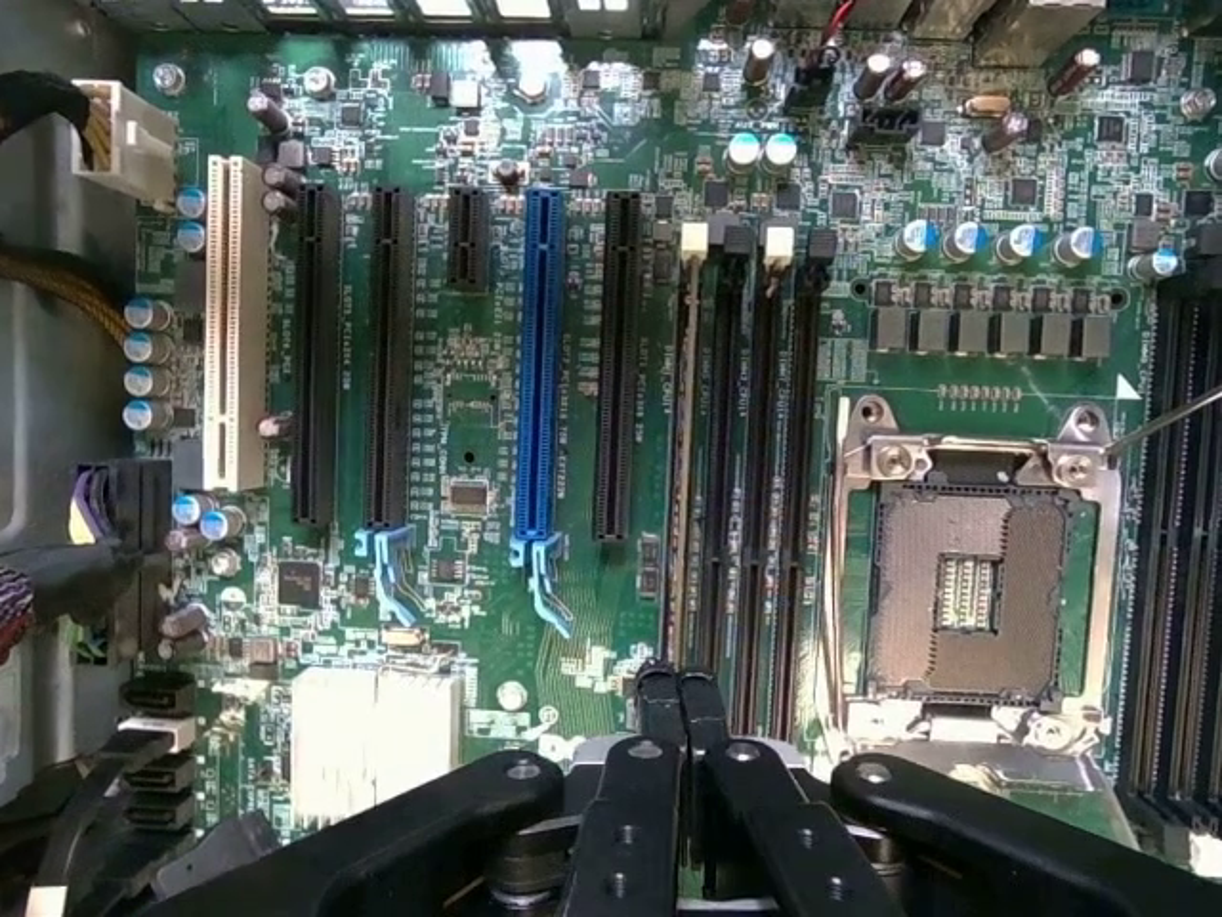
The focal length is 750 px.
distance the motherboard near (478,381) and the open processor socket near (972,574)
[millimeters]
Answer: 143
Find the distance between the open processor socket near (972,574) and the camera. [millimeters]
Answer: 200
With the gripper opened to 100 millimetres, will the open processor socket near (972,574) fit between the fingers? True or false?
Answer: true
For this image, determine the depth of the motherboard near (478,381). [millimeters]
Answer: 206
